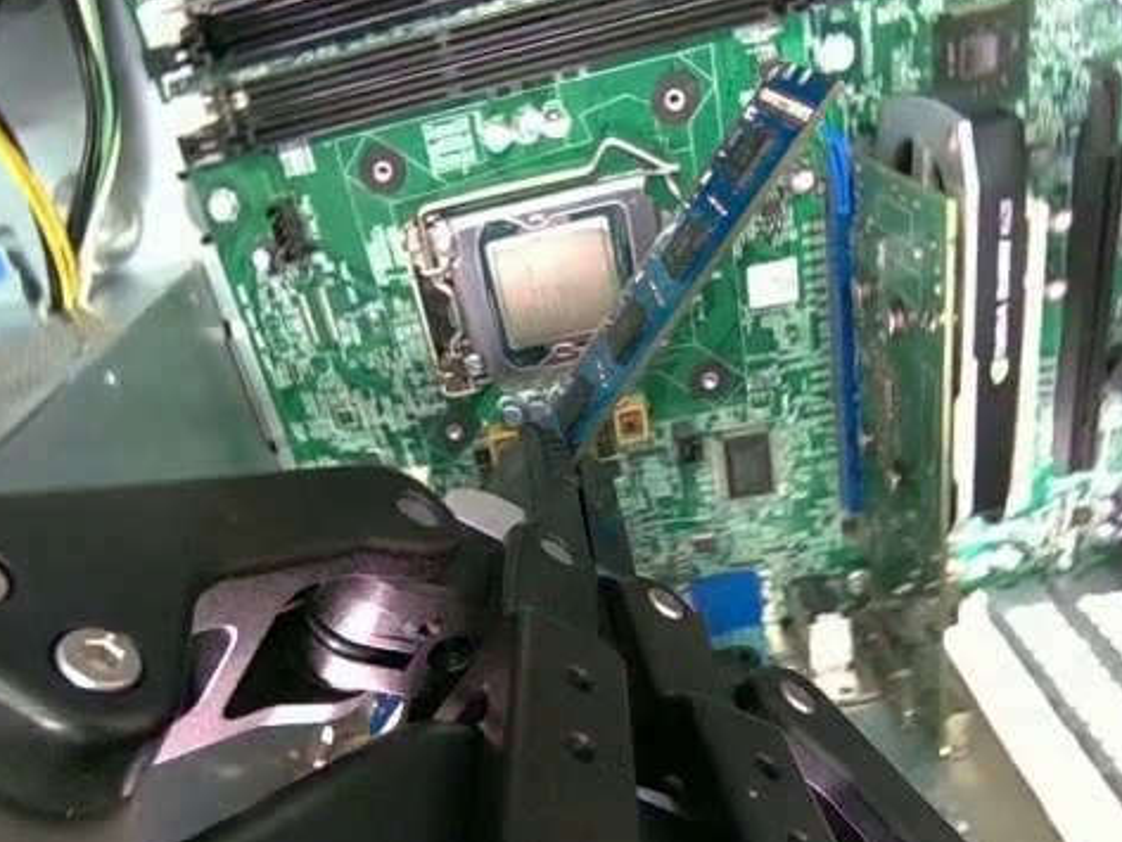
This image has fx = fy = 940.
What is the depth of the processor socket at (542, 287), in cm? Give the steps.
True span ≈ 4.6 cm
Endpoints: (530, 195), (554, 369)
Apparent span = √((554 − 530)² + (369 − 195)²) = 176 px
Distance from the camera = focal length × true span / apparent span = 940 × 4.6 / 176 = 24.6 cm
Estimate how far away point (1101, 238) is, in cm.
23.5
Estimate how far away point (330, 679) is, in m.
0.11
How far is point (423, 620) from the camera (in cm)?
11.7
